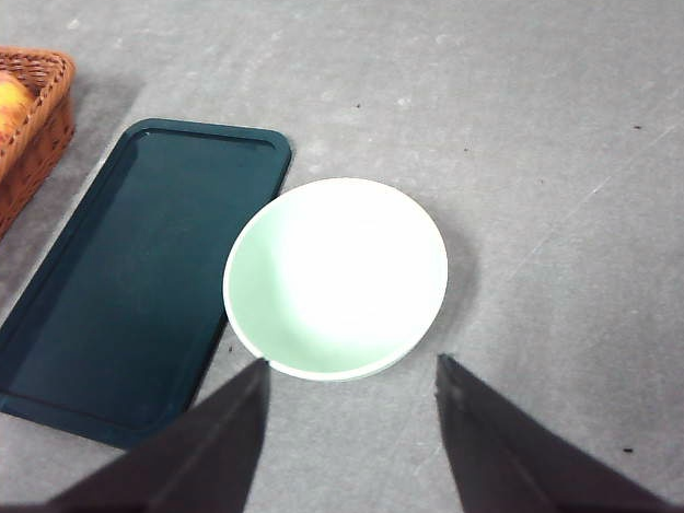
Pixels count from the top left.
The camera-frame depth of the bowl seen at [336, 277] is 358 mm.
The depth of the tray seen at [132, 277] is 376 mm.
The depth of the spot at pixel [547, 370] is 301 mm.
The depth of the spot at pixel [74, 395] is 335 mm.
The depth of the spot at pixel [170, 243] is 387 mm.
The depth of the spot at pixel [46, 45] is 558 mm.
